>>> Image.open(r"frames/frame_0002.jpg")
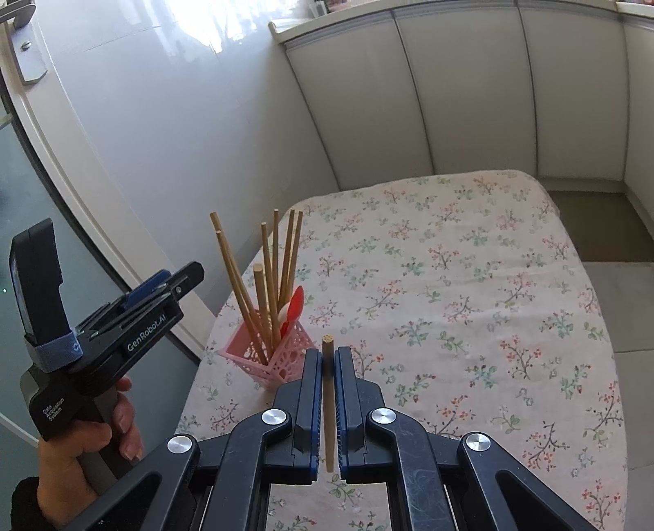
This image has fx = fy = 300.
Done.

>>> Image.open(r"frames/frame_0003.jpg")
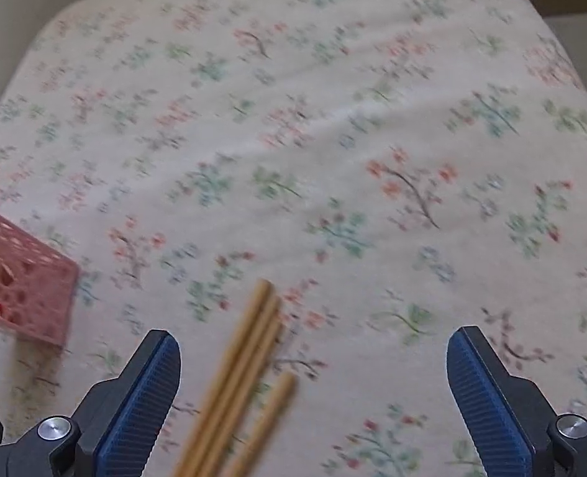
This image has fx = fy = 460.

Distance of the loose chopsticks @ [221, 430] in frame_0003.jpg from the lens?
24.8cm.

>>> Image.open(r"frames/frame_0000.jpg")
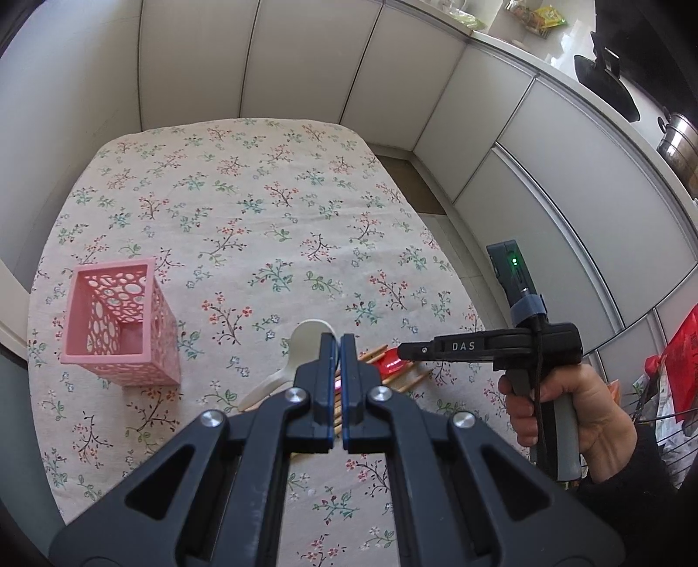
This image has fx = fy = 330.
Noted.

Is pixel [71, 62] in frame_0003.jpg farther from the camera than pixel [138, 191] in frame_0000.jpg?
Yes.

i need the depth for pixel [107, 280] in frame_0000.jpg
15.0cm.

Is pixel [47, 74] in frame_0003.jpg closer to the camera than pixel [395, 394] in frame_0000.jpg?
No.

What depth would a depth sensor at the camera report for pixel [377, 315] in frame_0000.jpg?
30.9cm.

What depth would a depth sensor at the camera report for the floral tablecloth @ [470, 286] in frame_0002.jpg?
40.4cm.

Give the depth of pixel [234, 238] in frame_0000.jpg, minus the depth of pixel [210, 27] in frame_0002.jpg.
-23.6cm.

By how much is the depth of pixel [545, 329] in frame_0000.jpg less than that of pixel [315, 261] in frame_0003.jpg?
12.0cm.

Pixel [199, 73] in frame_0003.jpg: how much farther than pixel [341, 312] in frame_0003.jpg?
13.6cm.

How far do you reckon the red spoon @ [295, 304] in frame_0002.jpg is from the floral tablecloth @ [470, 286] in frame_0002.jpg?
26.1cm.

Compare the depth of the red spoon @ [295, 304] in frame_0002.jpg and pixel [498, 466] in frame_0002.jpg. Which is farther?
The red spoon @ [295, 304] in frame_0002.jpg.

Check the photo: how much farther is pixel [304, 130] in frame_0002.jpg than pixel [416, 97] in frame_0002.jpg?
14.4cm.

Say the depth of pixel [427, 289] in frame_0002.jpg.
43.0cm.

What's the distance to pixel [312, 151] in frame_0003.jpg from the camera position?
30.6cm.

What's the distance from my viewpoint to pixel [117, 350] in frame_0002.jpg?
13.5cm.

